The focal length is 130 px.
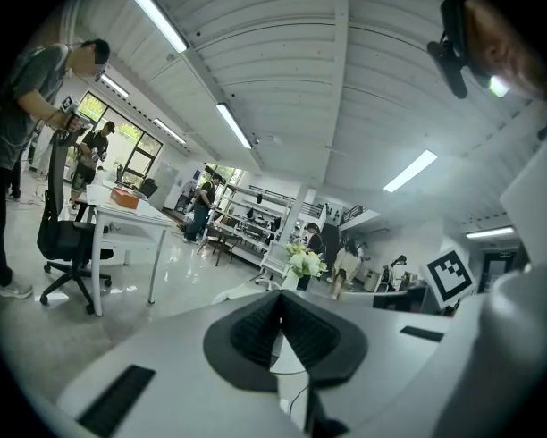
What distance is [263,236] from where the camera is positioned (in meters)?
3.735

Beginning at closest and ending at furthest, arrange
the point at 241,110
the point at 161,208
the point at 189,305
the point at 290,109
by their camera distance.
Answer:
1. the point at 189,305
2. the point at 290,109
3. the point at 241,110
4. the point at 161,208

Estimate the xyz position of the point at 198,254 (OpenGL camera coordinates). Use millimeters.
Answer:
(-1537, -718, -2519)

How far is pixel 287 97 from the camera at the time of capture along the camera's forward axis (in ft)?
5.238

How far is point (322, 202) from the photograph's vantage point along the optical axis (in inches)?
185.23

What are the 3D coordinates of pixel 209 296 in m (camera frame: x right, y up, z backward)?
(-0.773, -0.924, -1.395)

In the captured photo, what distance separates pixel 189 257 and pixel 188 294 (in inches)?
43.05

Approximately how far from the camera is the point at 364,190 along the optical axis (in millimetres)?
3103

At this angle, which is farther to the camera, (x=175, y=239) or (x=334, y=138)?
(x=175, y=239)

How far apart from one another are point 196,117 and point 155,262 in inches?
135.62

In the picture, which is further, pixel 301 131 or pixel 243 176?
pixel 243 176

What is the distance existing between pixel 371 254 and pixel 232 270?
4406 mm

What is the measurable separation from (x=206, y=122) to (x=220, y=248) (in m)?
3.028

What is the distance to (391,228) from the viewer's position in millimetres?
3574

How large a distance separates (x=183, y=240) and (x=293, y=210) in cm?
286.6

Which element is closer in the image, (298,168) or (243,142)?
(243,142)

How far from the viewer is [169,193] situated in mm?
4068

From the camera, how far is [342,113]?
1476 mm

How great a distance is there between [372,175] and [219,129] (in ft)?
12.175

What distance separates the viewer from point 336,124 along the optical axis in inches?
67.51

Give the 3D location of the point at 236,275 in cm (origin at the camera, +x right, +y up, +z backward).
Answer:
(-68.6, -104.2, -231.4)

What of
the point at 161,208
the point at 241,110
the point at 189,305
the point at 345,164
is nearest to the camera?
the point at 189,305

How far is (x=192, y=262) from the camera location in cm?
204.4
